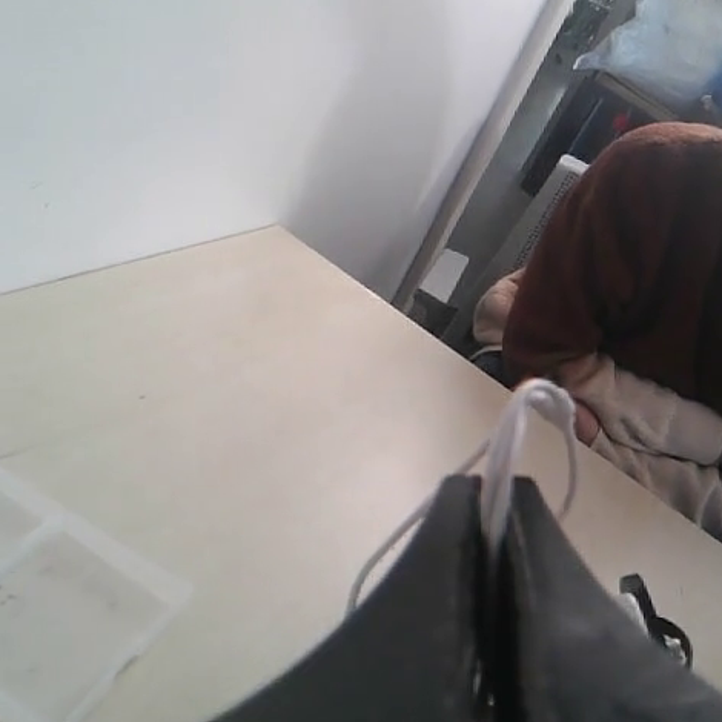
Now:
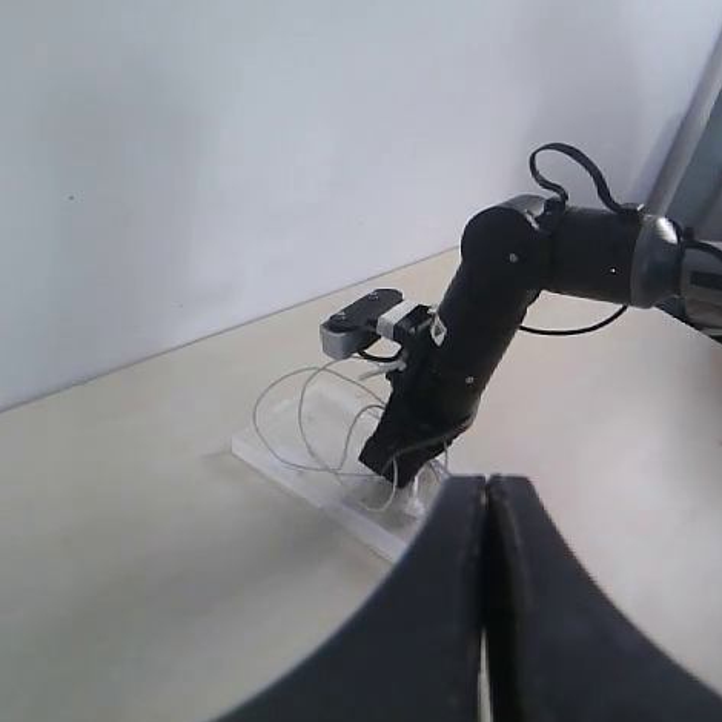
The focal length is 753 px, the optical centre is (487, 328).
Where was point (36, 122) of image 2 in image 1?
out of view
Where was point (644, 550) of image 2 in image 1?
hidden
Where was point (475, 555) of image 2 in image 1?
on the gripper
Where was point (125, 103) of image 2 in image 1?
out of view
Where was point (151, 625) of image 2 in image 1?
out of view
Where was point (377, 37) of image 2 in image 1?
out of view
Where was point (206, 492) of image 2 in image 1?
out of view
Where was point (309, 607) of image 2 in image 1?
out of view
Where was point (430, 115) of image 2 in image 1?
[165, 77]
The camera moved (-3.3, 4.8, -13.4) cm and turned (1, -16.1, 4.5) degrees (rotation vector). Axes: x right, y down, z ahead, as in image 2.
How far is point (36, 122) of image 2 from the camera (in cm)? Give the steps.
Match in image 1: out of view, so can't triangulate
Depth ≈ 48.1 cm
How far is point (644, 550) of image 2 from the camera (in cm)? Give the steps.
Match in image 1: hidden, so can't triangulate
Depth ≈ 62.3 cm
